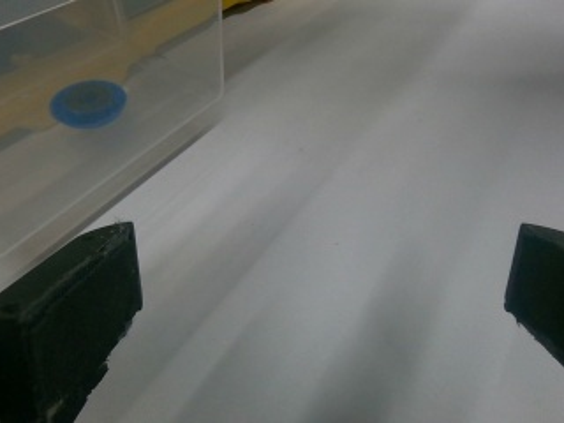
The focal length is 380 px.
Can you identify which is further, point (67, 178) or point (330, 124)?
point (330, 124)

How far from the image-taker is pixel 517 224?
0.173m

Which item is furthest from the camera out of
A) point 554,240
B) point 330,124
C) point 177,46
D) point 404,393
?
point 177,46

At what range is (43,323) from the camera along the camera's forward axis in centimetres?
5.4

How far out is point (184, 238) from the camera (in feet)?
0.521

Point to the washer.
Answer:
(87,103)

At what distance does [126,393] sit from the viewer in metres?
0.123

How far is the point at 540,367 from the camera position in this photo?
134 millimetres

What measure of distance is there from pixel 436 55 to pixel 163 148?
192mm

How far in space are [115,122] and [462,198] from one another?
0.583ft

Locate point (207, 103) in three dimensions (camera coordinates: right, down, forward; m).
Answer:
(-0.041, -0.060, 0.213)

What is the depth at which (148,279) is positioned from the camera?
147mm

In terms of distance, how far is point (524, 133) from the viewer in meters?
0.213

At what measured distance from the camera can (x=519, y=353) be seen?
0.137 metres

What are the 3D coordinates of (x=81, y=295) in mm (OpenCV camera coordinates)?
(-33, 14, 63)

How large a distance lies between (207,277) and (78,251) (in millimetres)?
82

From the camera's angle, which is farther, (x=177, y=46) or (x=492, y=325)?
(x=177, y=46)

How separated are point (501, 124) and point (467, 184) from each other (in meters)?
0.058
